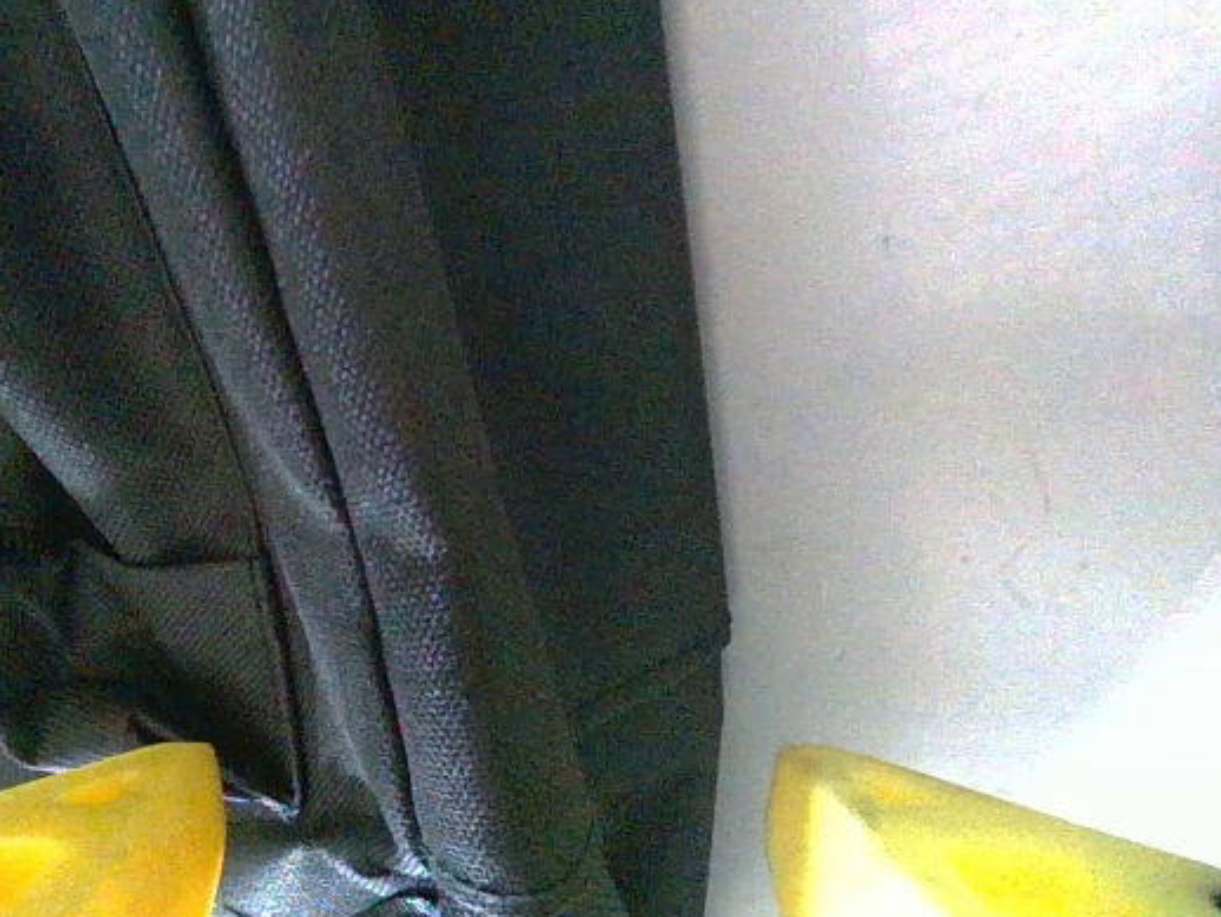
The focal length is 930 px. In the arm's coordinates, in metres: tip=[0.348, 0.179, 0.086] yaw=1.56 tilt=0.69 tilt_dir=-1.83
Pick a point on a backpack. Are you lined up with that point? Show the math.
Backpack: at (441, 602)
Spot straight below the gripper: (501, 787)
Gap right in the image ≈ -0.006 m
Gap up in the image ≈ 0.020 m
Image right, in the arm's axes = (cos(yaw), sin(yaw)) = (cos(1.56), sin(1.56)) = (0.011, 1.000)
Image up, in the arm's axes = (-sin(yaw), cos(yaw)) = (-1.000, 0.011)
Move = gap right · image right + gap up · image up = -0.006 · (0.011, 1.000) + 0.020 · (-1.000, 0.011) = (-0.020, -0.006) m
Target = tip + move = (0.348, 0.179) + (-0.020, -0.006) = (0.328, 0.173) m
Length of the move = √((-0.020)² + (-0.006)²) = 0.021 m
Lined up (within 0.02 m)? 0.021 ≥ 0.02, so no
